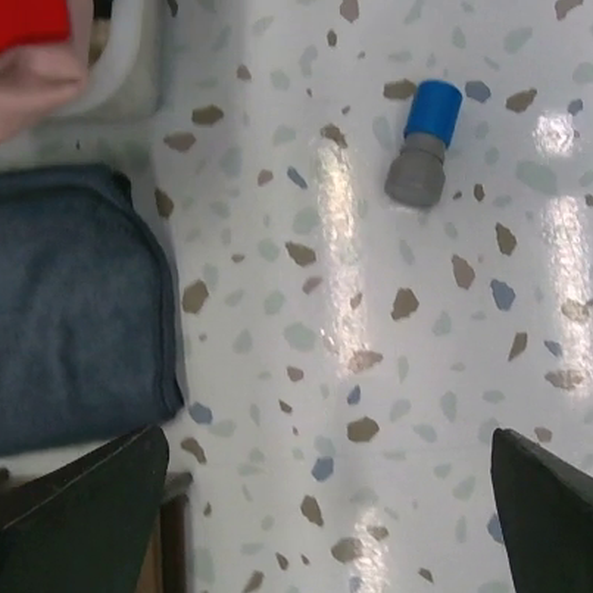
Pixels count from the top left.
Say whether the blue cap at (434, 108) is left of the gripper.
no
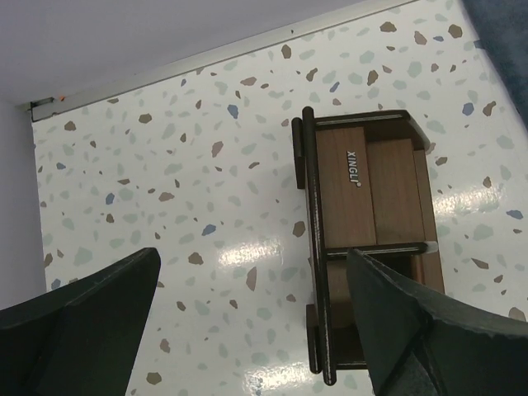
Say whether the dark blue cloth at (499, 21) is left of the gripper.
no
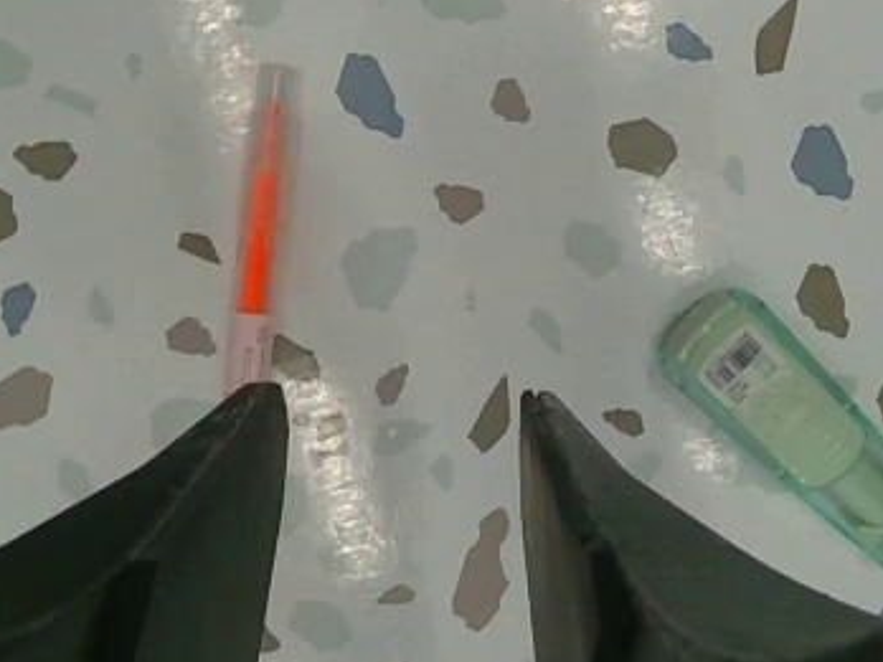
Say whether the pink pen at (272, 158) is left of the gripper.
yes
